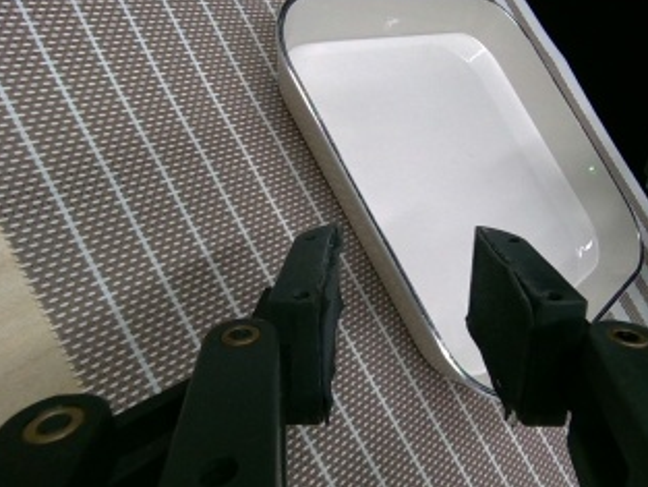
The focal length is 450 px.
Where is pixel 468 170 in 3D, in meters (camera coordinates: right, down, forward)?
(0.063, -0.031, 0.189)

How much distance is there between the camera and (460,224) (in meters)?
0.175

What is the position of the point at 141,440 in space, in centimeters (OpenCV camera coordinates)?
(-2.5, 2.7, 6.4)

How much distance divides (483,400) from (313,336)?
0.102 metres

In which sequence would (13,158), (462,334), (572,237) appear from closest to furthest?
(13,158)
(462,334)
(572,237)

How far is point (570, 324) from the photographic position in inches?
2.45

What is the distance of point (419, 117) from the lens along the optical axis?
18.6 cm

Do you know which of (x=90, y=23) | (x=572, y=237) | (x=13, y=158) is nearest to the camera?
(x=13, y=158)

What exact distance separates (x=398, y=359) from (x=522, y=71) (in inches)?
6.84

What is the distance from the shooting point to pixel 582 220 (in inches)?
8.64

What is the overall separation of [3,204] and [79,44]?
0.050 m

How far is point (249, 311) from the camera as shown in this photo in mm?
125

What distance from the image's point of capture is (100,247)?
114 mm

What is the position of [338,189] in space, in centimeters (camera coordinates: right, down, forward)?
(0.5, -1.7, 14.6)

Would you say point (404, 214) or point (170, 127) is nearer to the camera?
point (170, 127)

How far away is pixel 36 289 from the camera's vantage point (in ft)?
0.346

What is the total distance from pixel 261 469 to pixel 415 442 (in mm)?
98

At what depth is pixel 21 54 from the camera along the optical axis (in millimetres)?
121

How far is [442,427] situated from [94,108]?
13.6 centimetres

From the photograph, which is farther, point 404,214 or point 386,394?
point 404,214

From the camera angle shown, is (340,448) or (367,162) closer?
(340,448)

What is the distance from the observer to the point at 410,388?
139 mm
